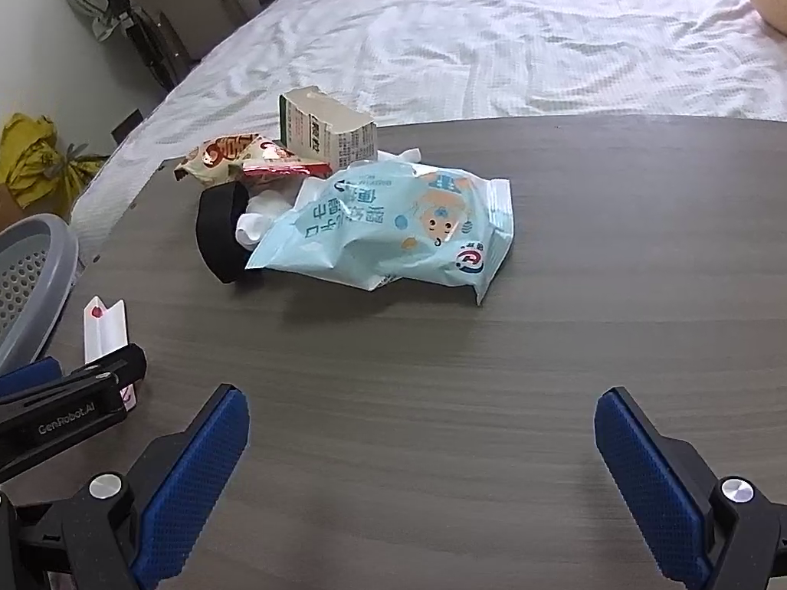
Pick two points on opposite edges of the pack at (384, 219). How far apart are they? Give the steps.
True size: about 5.9 cm
Edges: (373, 290), (395, 159)
Size in the image = sqrt((395 - 373)^2 + (290 - 159)^2) = 133 px
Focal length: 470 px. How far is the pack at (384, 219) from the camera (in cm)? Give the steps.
Depth = focal length * true size / size in the image = 470 * 5.9 / 133 = 20.8 cm
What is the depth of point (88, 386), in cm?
14.6
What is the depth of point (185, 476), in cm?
7.7
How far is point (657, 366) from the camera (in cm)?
15.7
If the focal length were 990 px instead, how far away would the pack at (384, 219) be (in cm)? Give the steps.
Depth = focal length * true size / size in the image = 990 * 5.9 / 133 = 43.9 cm
